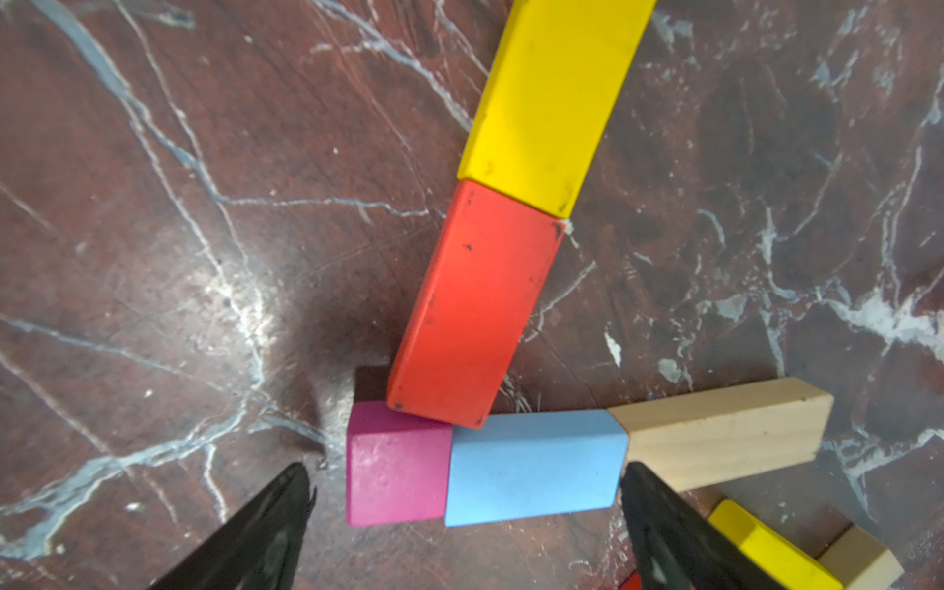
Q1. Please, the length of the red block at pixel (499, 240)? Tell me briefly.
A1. Maybe 0.060 metres.

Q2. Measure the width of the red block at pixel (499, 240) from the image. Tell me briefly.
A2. Approximately 0.030 metres.

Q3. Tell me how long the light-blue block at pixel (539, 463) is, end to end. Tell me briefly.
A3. Approximately 0.060 metres.

